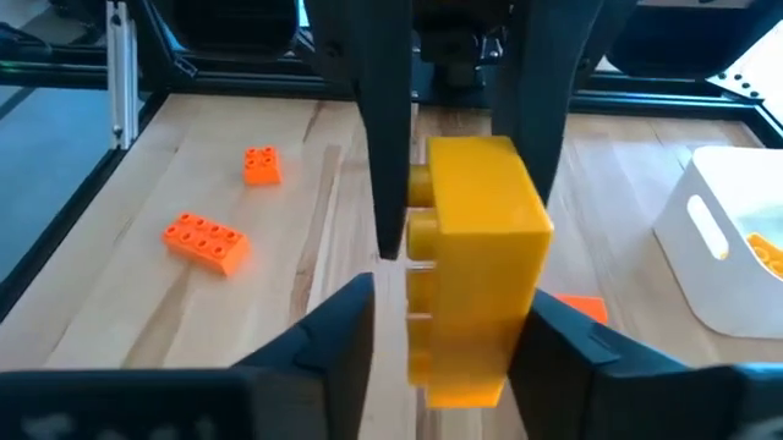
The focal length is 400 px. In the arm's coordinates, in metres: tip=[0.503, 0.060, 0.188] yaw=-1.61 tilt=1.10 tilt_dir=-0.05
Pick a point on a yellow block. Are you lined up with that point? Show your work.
Yellow block: pixel (482, 232)
Spot straight below the gripper: (436, 288)
Gap right in the picture ≈ 0.004 m
Gap up in the picture ≈ -0.015 m (as if seen from straight overhead; perspective puts the point's pixel above the landing spot)
Picture right, in the arm's axes = (cos(yaw), sin(yaw)) = (cos(-1.61), sin(-1.61)) = (-0.039, -0.999)
Picture up, in the arm's axes = (-sin(yaw), cos(yaw)) = (0.999, -0.039)
Move = gap right × picture right + gap up × picture up = 0.004 × (-0.039, -0.999) + (-0.015) × (0.999, -0.039) = (-0.015, -0.003) m
Goal = tip + move = (0.503, 0.060) + (-0.015, -0.003) = (0.488, 0.057) m
Length of the move = √((-0.015)² + (-0.003)²) = 0.015 m
Lined up (within 0.02 m)? 0.015 < 0.02, so yes
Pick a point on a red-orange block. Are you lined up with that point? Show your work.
Red-orange block: pixel (200, 238)
Spot straight below the gripper: (436, 288)
Gap right in the picture ≈ -0.172 m
Gap up in the picture ≈ 0.148 m
Picture right, in the arm's axes = (cos(yaw), sin(yaw)) = (cos(-1.61), sin(-1.61)) = (-0.039, -0.999)
Picture up, in the arm's axes = (-sin(yaw), cos(yaw)) = (0.999, -0.039)
Move = gap right × picture right + gap up × picture up = -0.172 × (-0.039, -0.999) + 0.148 × (0.999, -0.039) = (0.155, 0.166) m
Goal = tip + move = (0.503, 0.060) + (0.155, 0.166) = (0.658, 0.226) m
Length of the move = √(0.155² + 0.166²) = 0.227 m
Lined up (within 0.02 m)? 0.227 ≥ 0.02, so no
